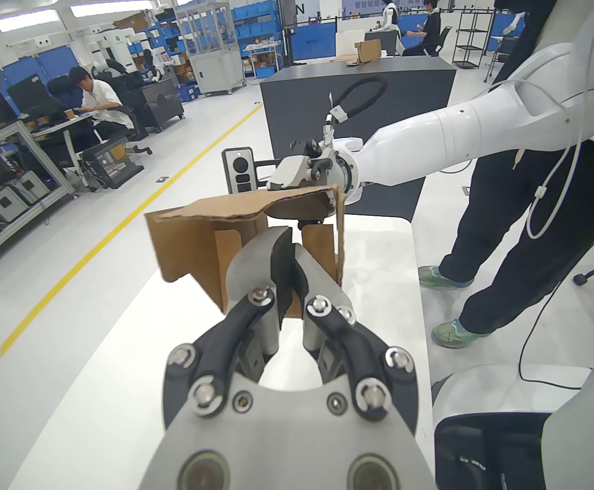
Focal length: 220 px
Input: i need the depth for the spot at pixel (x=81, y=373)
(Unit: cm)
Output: approximately 39.0 centimetres
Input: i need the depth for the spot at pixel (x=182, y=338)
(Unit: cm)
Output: approximately 41.8 centimetres
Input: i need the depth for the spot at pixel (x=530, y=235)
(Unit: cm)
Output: approximately 57.2 centimetres
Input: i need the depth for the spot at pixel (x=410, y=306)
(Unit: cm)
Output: approximately 39.4 centimetres
